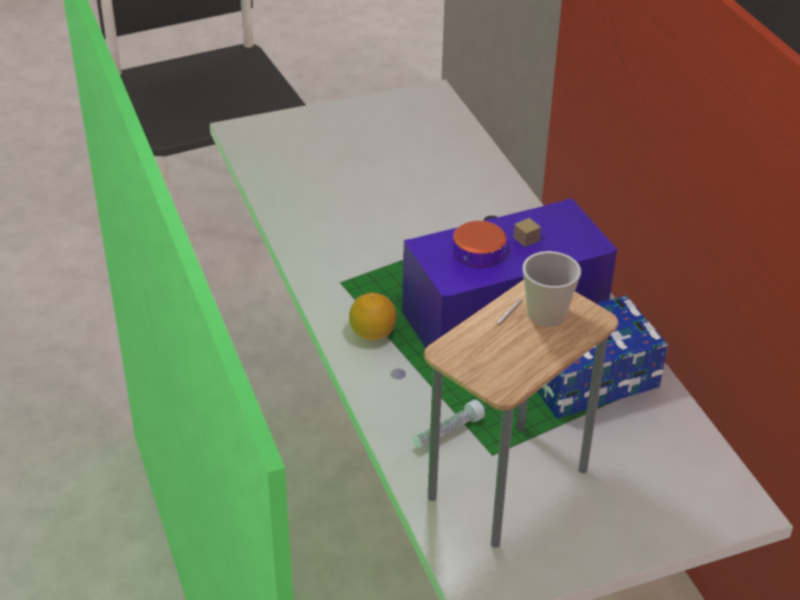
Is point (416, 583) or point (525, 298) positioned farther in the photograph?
point (416, 583)

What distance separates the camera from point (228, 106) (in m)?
3.491

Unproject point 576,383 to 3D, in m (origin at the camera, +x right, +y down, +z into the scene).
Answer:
(0.272, 0.129, 2.058)

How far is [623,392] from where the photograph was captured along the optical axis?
2.119 m

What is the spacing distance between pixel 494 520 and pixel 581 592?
0.504 feet

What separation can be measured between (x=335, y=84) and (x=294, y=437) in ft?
5.360

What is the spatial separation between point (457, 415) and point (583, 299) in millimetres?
317

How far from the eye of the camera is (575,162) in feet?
9.809

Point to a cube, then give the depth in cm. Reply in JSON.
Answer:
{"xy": [527, 232], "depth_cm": 215.6}

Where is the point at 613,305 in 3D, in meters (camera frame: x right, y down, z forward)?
(0.345, 0.009, 2.159)

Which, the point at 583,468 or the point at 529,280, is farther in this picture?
the point at 583,468

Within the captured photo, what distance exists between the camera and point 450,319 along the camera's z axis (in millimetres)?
2111

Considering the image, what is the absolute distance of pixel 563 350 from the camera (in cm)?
177.8

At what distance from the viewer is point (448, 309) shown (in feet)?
6.874

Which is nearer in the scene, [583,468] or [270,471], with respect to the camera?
[270,471]

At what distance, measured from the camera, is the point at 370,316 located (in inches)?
85.76

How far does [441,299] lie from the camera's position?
2.083 metres

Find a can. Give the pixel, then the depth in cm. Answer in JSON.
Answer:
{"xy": [479, 243], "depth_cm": 212.3}

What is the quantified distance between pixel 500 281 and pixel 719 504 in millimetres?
475
